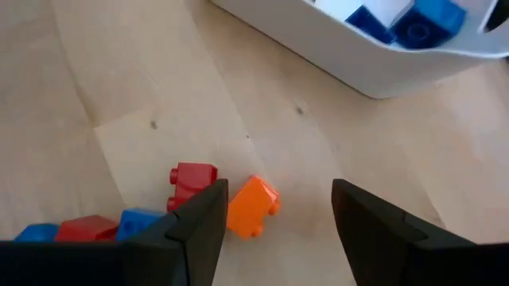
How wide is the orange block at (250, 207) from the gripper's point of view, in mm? 21 millimeters
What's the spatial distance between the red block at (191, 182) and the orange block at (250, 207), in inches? 1.4 inches
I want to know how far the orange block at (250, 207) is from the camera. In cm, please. 14.3 centimeters
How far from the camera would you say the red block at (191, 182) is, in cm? 14.3 centimeters
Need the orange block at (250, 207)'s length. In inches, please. 1.3 inches
